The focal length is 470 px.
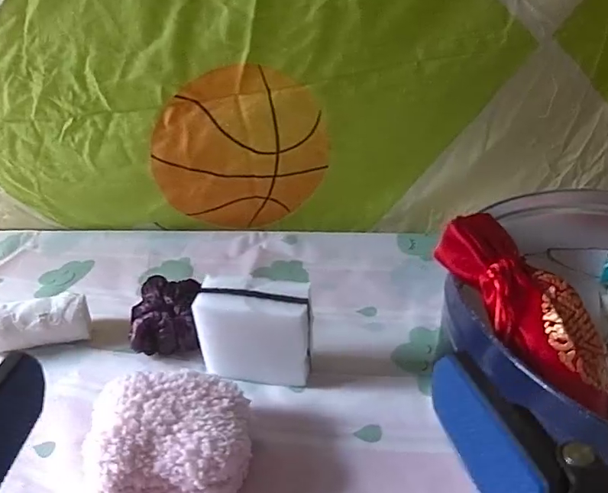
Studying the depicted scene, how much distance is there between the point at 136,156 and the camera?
1.214 feet

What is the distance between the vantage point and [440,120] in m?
0.353

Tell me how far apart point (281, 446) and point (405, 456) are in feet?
0.197

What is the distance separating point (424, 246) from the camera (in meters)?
0.389

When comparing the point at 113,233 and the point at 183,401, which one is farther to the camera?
the point at 113,233

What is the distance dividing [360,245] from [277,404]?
187 mm

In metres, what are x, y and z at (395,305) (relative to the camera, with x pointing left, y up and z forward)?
(-0.064, -0.041, 0.319)

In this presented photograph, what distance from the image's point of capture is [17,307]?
26.9 centimetres

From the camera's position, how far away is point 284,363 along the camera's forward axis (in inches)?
9.54

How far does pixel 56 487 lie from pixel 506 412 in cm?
20.0

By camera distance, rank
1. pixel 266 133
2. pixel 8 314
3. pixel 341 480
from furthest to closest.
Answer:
pixel 266 133 > pixel 8 314 > pixel 341 480

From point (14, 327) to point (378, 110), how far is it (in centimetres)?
30.6

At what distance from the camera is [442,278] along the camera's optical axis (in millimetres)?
347

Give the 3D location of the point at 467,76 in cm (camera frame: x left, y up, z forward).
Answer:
(-12.9, 12.7, 32.8)

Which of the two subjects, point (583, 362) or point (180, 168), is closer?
point (583, 362)

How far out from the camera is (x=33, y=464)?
0.190m

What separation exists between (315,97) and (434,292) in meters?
0.169

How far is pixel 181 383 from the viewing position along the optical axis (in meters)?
0.211

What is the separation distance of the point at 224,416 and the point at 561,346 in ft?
0.482

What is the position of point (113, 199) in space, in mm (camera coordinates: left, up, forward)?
(175, 43, 404)

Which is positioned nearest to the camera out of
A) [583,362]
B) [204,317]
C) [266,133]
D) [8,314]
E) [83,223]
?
[583,362]

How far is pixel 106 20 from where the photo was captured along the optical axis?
0.309 meters

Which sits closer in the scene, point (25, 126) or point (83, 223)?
point (25, 126)
